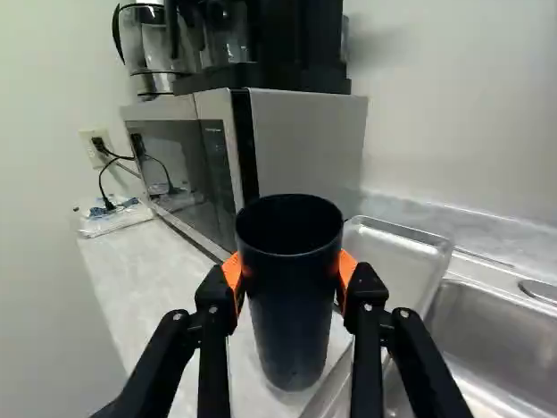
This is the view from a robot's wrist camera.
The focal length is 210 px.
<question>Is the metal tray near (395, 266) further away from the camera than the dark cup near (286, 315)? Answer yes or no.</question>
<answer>Yes.</answer>
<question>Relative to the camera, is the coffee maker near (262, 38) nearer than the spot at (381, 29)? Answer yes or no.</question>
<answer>Yes.</answer>
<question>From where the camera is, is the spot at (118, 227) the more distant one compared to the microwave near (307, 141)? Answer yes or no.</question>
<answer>Yes.</answer>
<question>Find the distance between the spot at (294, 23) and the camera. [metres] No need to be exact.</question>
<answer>0.33m, roughly.</answer>
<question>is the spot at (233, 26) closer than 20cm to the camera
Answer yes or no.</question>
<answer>No.</answer>
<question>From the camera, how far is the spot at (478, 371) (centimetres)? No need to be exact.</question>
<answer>That's 36cm.</answer>
